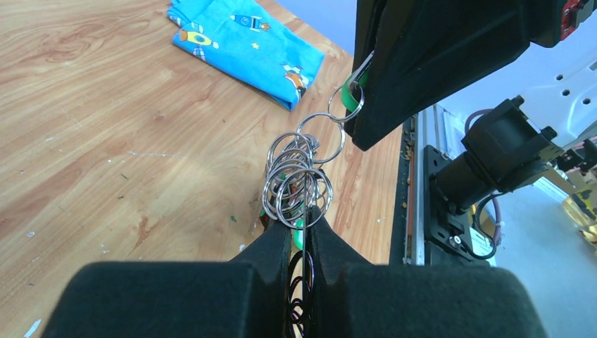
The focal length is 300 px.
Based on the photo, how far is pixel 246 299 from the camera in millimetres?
34

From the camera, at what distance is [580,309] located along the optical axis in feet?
1.418

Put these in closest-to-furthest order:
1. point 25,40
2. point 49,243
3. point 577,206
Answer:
point 49,243, point 25,40, point 577,206

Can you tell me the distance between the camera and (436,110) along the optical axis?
64.8 cm

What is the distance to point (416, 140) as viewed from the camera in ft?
1.718

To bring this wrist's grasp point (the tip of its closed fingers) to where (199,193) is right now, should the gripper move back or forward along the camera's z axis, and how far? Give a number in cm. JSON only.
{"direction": "forward", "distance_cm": 10.0}

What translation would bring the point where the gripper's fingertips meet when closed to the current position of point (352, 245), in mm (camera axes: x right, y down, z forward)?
(48, 53, 148)

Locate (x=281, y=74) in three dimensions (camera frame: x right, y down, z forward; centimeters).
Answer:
(-2.9, -12.4, 39.0)

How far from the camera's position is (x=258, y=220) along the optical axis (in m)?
0.262

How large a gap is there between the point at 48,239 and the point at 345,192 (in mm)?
256

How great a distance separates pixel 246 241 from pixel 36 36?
0.258 m

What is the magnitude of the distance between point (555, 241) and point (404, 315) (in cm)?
67.6

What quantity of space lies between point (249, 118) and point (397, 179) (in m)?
0.232

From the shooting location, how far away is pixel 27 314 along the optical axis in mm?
157

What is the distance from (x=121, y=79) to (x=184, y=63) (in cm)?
7.7

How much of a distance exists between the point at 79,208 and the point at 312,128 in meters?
0.256

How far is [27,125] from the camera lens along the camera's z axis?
0.706 feet

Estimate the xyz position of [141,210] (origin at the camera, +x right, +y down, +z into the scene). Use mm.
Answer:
(-117, 28, 218)

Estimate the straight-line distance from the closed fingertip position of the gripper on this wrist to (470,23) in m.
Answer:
0.104

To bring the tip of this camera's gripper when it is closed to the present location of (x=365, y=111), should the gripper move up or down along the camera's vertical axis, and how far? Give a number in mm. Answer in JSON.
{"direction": "up", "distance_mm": 45}

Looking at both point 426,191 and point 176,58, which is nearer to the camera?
point 176,58

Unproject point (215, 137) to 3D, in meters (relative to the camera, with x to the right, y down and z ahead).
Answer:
(-0.086, -0.033, 0.295)

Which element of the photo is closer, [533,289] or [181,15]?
[181,15]

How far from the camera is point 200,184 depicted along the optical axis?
25.5 cm

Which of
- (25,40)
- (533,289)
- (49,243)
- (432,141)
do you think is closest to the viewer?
(49,243)

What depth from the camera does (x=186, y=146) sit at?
0.273 metres

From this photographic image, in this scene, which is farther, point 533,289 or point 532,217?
point 532,217
